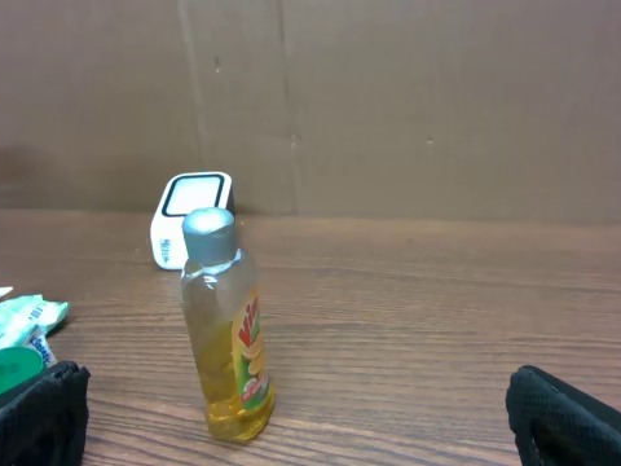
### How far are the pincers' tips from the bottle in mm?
174 mm

